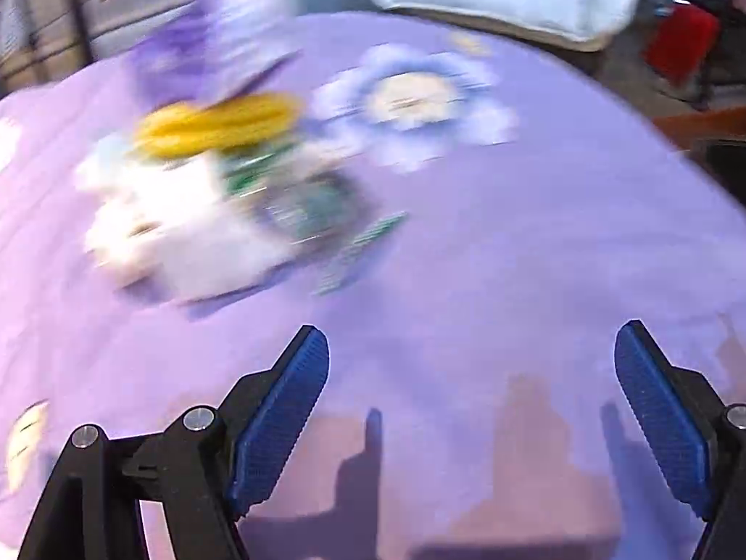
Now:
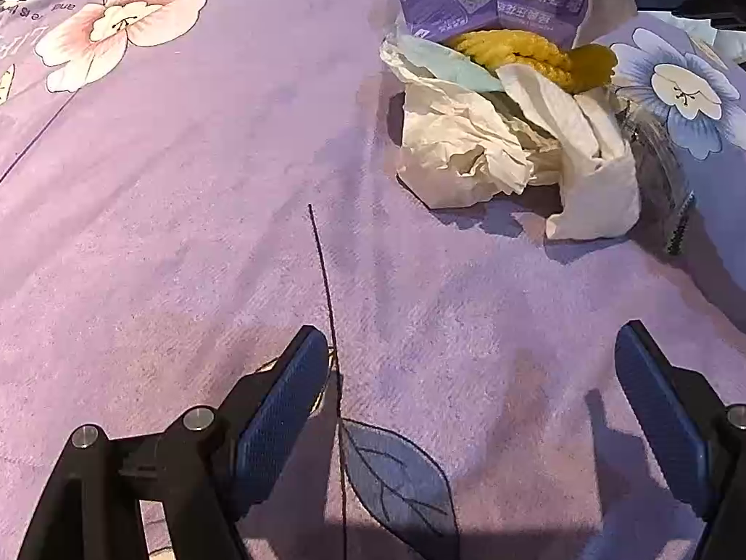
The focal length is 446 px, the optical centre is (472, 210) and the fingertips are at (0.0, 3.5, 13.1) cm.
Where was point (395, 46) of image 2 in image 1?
[93, 151]
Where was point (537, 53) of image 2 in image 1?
[169, 126]
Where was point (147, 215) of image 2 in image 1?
out of view
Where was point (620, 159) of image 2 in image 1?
[196, 220]
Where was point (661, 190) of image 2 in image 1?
[304, 227]
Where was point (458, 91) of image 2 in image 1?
[114, 184]
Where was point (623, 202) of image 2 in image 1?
[231, 254]
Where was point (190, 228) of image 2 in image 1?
out of view
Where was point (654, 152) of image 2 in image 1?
[289, 193]
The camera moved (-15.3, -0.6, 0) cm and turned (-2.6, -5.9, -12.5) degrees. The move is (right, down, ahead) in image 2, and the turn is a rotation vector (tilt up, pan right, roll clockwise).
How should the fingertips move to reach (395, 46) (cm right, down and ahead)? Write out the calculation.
Same point in image 1: (93, 151)
Lens distortion: too large to triangulate
Estimated depth ≈ 19.7 cm
Right of the camera ≈ -3.6 cm
Down from the camera ≈ -7.7 cm
Offset = (right, down, depth) - fingertips = (-3.6, -7.7, 19.7) - (0.0, 3.5, 13.1) = (-3.6, -11.2, 6.6) cm
Between the fingers? no
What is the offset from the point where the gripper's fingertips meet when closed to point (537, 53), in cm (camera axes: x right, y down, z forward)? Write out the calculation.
Same point in image 1: (169, 126)
Lens distortion: too large to triangulate
Estimated depth ≈ 19.7 cm
Right of the camera ≈ 3.0 cm
Down from the camera ≈ -7.3 cm
Offset = (right, down, depth) - fingertips = (3.0, -7.3, 19.7) - (0.0, 3.5, 13.1) = (3.0, -10.8, 6.6) cm
Between the fingers? no
